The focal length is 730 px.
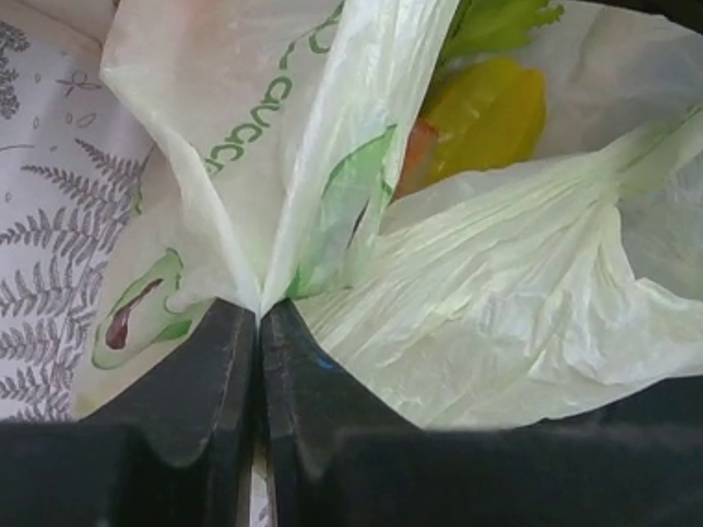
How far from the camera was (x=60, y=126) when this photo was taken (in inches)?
12.84

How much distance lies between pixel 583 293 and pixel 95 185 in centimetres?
23.7

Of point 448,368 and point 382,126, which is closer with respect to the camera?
point 382,126

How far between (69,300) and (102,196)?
0.05 meters

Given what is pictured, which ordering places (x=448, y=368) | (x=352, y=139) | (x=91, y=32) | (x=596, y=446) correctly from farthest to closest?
(x=91, y=32)
(x=448, y=368)
(x=352, y=139)
(x=596, y=446)

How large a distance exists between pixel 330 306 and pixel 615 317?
0.07m

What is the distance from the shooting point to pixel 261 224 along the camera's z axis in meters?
0.13

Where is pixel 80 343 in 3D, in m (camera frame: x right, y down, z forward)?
(-0.126, 0.037, 0.329)

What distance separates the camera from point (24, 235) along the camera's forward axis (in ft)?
1.06

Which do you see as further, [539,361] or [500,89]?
[500,89]

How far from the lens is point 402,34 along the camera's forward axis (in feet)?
0.41

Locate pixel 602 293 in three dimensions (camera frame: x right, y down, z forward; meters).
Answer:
(0.058, 0.007, 0.177)

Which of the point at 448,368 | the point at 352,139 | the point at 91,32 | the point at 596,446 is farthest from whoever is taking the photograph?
the point at 91,32

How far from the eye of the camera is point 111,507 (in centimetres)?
3.3

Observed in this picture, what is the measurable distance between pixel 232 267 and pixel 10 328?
0.798 ft

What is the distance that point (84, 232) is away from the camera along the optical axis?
32.9cm

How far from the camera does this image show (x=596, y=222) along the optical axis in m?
0.18

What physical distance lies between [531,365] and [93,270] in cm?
22.9

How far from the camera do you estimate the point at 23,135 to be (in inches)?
12.69

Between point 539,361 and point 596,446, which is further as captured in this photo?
point 539,361

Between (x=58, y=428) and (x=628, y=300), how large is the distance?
0.539 ft

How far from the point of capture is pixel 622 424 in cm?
39.0

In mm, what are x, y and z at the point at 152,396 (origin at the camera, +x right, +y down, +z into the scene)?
(-24, 16, 86)
